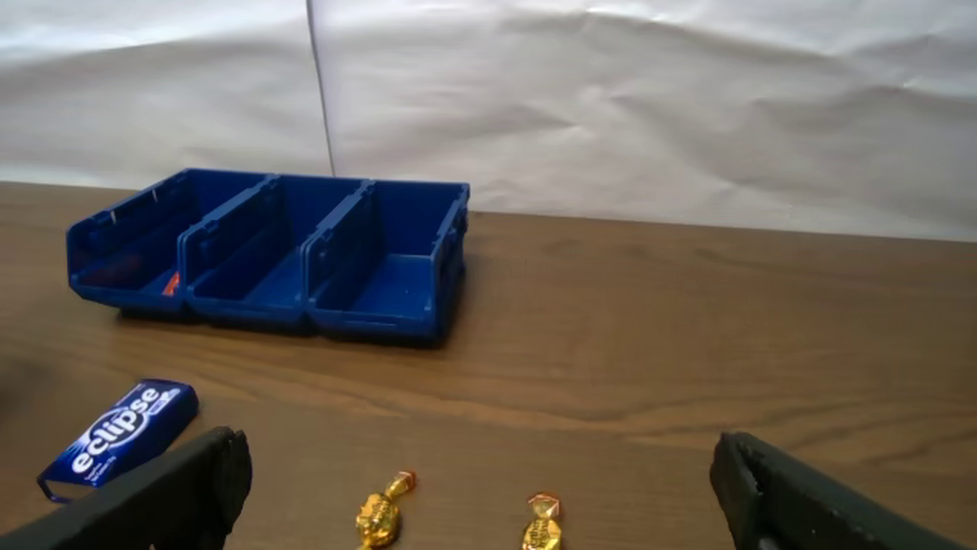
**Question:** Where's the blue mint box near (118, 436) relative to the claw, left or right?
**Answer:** Left

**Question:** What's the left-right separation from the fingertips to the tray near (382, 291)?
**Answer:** Left: 4.0 inches

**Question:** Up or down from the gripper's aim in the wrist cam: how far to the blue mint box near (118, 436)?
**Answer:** Down: 5.5 inches

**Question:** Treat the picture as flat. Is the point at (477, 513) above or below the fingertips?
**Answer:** Below

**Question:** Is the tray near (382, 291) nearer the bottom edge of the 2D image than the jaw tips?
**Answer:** No

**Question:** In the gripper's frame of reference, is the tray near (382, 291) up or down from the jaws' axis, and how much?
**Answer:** Down: 6.0 inches

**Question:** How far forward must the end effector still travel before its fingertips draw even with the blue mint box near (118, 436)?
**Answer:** 5.1 inches

